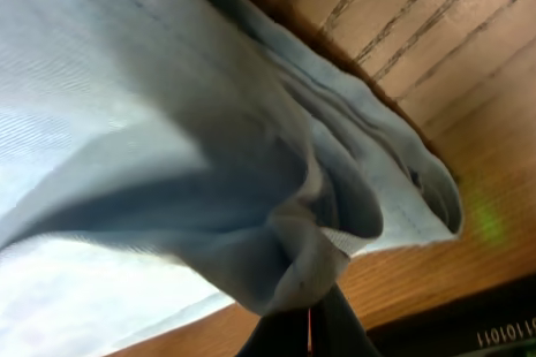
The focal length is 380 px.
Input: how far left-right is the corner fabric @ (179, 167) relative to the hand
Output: 3.7 centimeters left to line up with the corner fabric @ (179, 167).
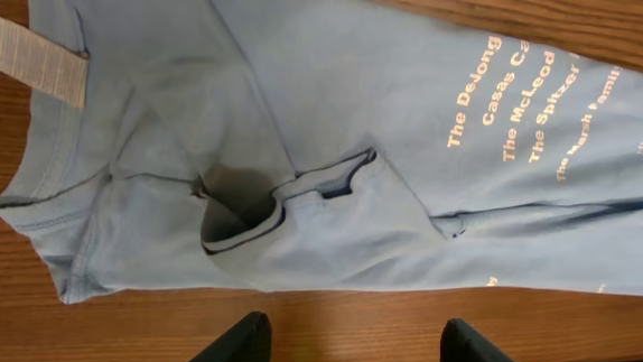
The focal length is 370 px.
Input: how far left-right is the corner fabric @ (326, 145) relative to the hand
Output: 2.0 centimeters left to line up with the corner fabric @ (326, 145).
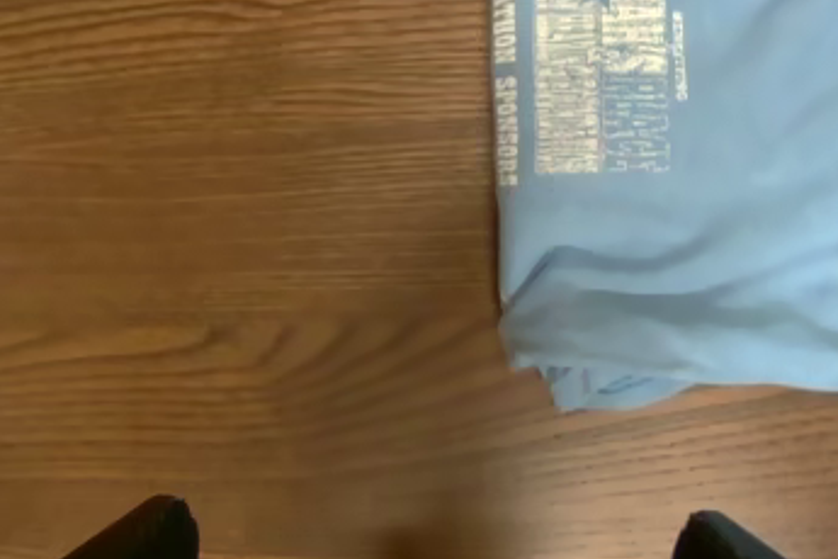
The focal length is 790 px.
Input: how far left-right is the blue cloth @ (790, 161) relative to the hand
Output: 13.8 centimeters right to line up with the blue cloth @ (790, 161).
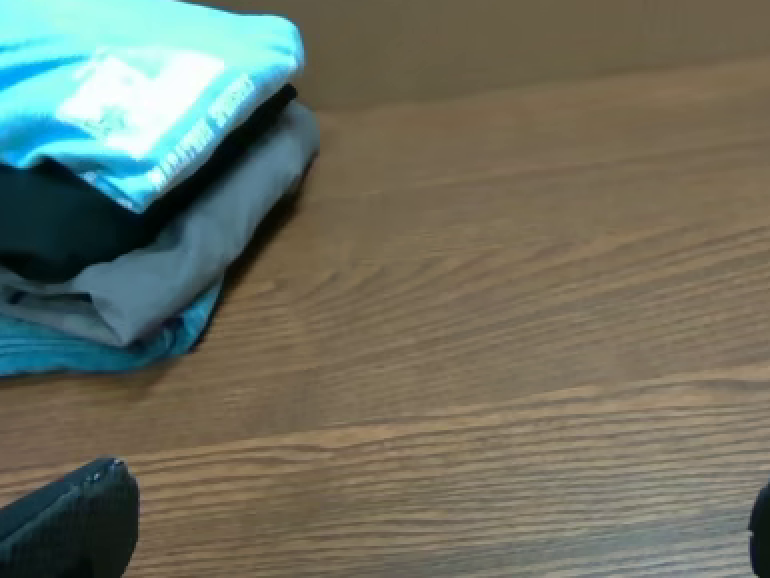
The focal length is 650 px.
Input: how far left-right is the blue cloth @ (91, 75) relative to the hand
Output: 18.8 centimeters left to line up with the blue cloth @ (91, 75).
